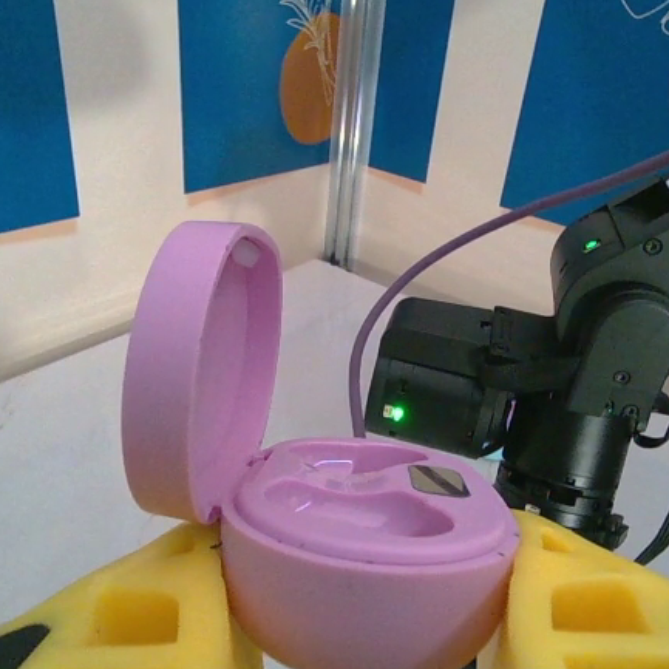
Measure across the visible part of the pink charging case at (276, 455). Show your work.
True size ≈ 5.5 cm
Opposite edges: (139, 302), (463, 666)
Size in the image = √((463 − 139)² + (666 − 302)²) = 487 px
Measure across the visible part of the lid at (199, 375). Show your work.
True size ≈ 3.6 cm
Opposite edges: (179, 517), (221, 222)
Size in the image = √((221 − 179)² + (517 − 222)²) = 298 px
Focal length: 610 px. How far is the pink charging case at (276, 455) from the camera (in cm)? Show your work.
Depth = focal length × true size / size in the image = 610 × 5.5 / 487 = 6.9 cm
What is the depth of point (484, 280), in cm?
81.5
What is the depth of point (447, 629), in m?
0.066
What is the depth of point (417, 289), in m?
0.871
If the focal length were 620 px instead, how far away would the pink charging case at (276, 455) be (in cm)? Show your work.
Depth = focal length × true size / size in the image = 620 × 5.5 / 487 = 7.0 cm
